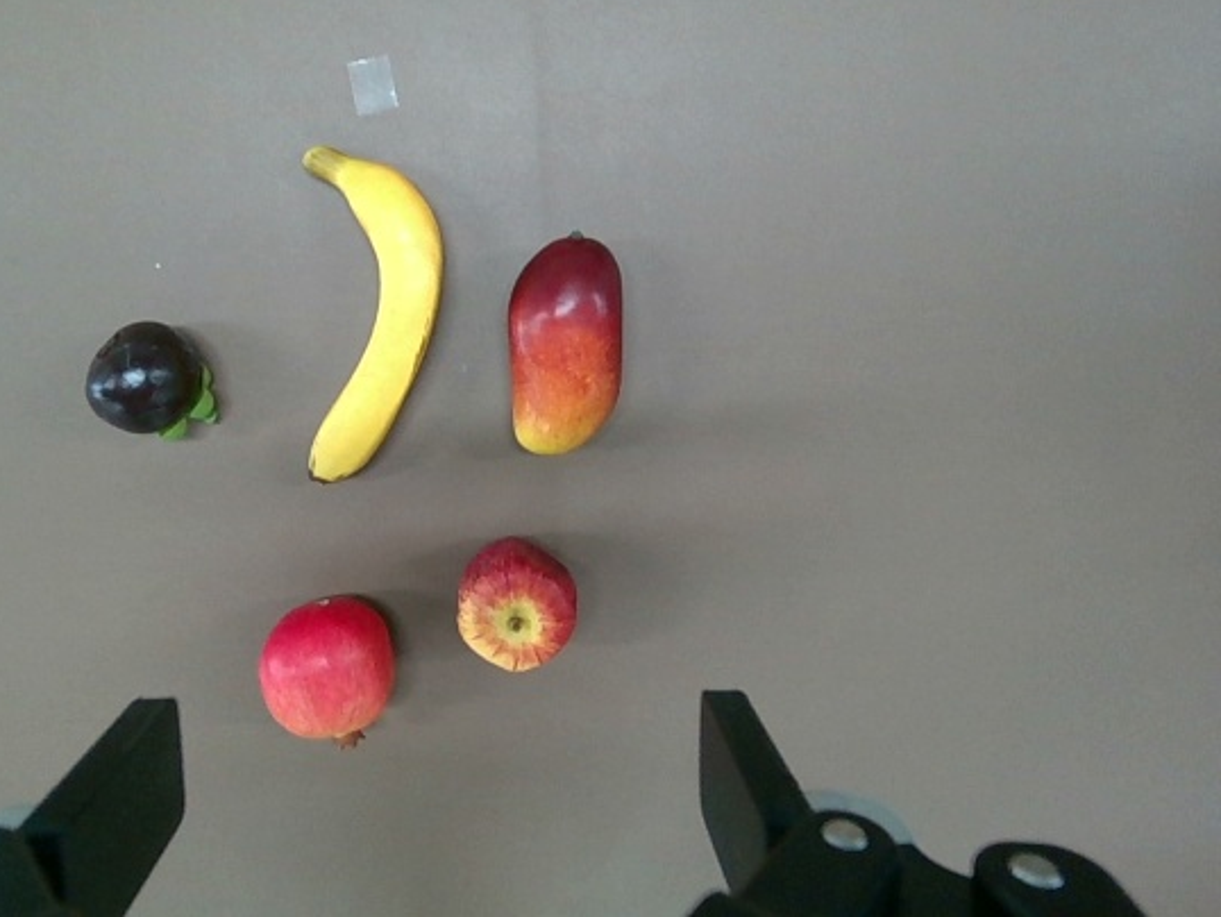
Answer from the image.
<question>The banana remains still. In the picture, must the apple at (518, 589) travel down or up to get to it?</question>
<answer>up</answer>
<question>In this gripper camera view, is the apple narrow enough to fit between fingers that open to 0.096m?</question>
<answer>Yes</answer>
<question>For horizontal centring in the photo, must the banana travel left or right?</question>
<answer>right</answer>
